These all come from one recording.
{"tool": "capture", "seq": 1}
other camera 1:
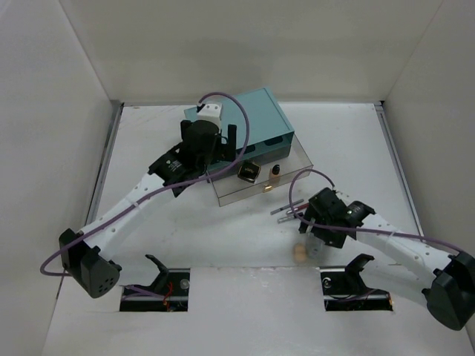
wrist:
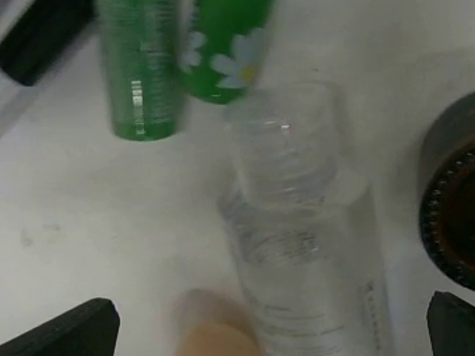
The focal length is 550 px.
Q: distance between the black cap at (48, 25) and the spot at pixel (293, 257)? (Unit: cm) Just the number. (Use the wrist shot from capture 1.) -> 9
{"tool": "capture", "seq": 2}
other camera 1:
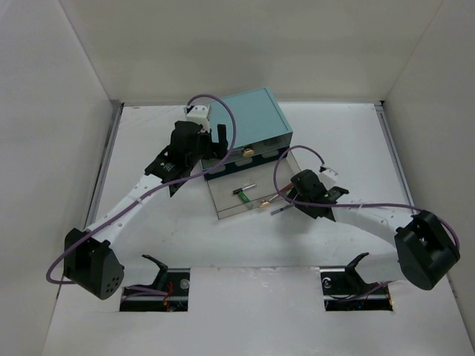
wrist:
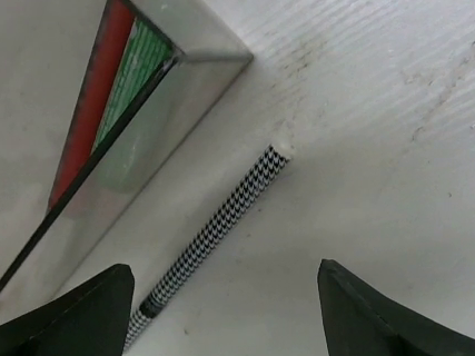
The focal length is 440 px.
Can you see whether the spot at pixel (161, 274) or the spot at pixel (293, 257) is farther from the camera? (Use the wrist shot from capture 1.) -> spot at pixel (161, 274)
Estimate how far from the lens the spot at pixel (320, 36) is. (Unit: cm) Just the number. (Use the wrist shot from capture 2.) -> 15
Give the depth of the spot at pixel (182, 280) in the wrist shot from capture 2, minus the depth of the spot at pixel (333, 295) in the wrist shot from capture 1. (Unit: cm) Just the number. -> 4
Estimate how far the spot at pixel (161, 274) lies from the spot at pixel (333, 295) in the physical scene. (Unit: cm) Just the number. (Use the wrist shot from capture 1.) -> 8
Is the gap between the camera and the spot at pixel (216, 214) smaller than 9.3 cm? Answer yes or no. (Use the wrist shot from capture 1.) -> No
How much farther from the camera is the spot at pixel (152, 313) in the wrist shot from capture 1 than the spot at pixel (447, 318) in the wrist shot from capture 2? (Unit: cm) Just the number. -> 5
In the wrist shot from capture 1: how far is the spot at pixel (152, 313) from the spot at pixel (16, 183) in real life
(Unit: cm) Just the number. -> 7
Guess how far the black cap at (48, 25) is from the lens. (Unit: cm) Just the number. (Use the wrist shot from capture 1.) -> 15
